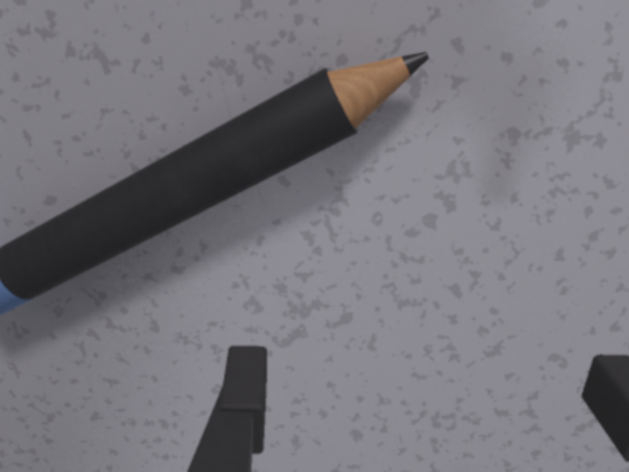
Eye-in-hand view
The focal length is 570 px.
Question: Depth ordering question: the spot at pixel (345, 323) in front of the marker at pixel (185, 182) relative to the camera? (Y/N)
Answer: N

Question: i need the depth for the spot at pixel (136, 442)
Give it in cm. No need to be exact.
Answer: About 20 centimeters.

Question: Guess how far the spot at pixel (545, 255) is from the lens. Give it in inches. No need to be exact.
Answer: It's 7 inches away.

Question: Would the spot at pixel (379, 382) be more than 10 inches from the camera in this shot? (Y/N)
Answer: N

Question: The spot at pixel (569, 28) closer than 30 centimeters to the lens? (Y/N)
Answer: Y

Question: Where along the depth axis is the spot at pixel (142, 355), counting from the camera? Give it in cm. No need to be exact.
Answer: It's about 19 centimeters away.

